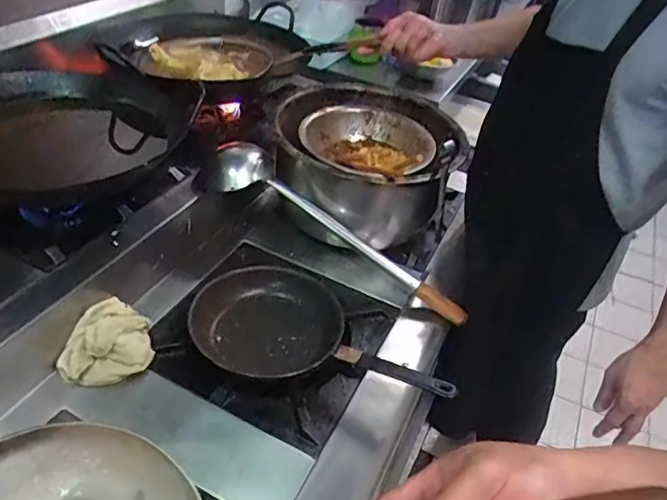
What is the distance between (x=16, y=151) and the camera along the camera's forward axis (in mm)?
889

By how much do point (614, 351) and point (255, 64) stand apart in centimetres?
163.1

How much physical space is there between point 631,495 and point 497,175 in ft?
2.191

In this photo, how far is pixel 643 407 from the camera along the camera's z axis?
0.794 m

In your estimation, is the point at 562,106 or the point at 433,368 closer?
the point at 562,106

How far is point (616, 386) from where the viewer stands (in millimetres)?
814

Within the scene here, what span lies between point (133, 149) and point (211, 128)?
0.148 m

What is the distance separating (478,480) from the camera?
0.337 meters

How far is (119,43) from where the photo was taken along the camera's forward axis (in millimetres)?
1083

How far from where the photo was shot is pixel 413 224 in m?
0.949

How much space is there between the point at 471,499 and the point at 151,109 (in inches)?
32.54

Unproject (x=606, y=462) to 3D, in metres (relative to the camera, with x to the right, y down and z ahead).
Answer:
(0.175, 0.137, 0.352)

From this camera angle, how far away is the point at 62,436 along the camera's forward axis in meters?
0.562

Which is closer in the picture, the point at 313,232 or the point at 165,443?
the point at 165,443

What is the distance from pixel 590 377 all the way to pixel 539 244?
116.4 centimetres

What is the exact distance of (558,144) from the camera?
924 millimetres

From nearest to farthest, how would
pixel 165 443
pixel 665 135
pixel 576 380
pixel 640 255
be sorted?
1. pixel 165 443
2. pixel 665 135
3. pixel 576 380
4. pixel 640 255

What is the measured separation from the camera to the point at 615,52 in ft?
2.269

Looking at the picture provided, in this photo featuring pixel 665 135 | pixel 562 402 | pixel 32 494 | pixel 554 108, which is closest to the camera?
pixel 32 494

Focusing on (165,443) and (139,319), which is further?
(139,319)

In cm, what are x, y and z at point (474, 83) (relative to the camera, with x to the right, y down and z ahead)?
(52.1, -61.6, 202.8)

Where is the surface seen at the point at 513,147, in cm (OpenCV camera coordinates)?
(27.9, -15.8, 85.2)

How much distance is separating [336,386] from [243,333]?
0.510 feet
